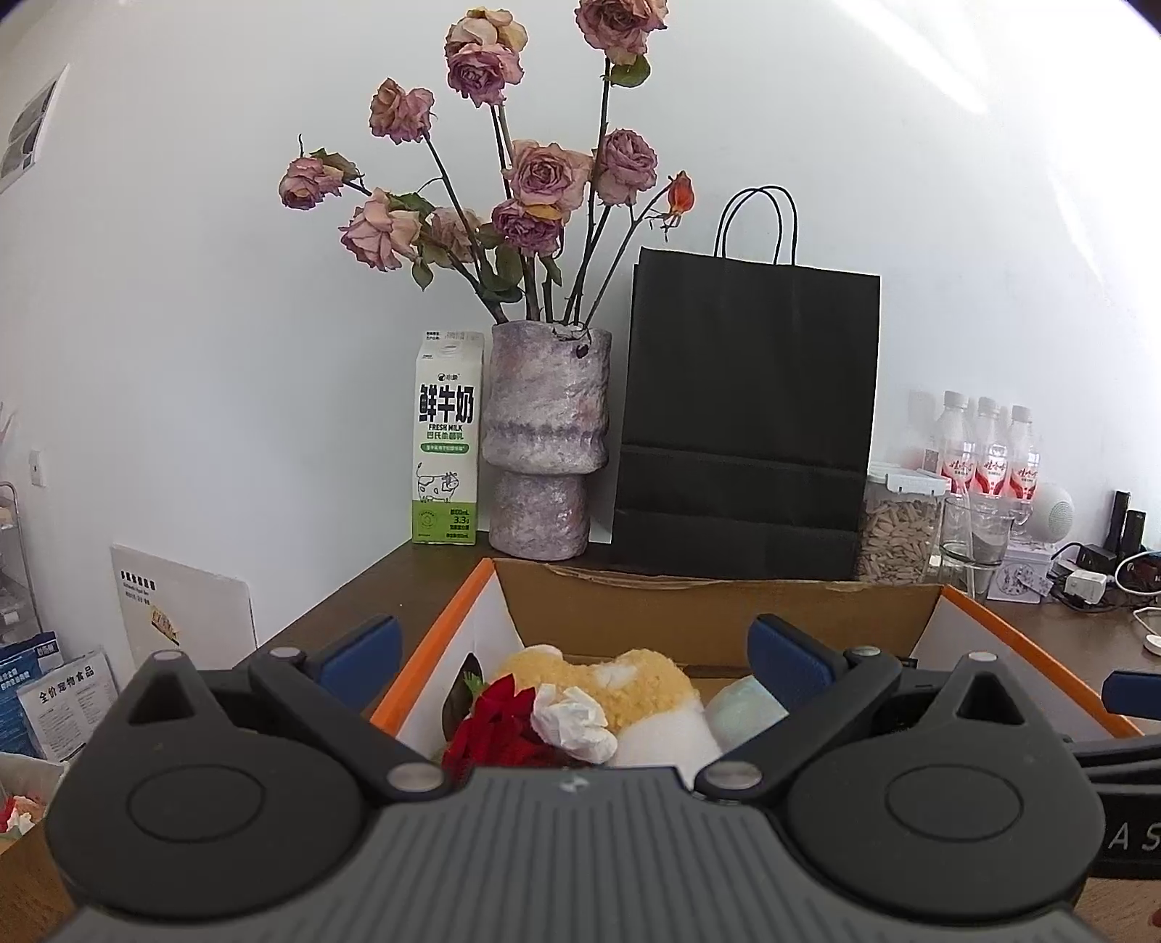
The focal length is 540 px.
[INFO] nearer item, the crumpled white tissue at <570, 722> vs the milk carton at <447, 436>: crumpled white tissue
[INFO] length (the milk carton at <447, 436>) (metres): 0.234
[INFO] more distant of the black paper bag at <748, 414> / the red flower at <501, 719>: black paper bag
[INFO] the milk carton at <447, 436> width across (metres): 0.071
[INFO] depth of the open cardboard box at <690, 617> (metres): 0.339
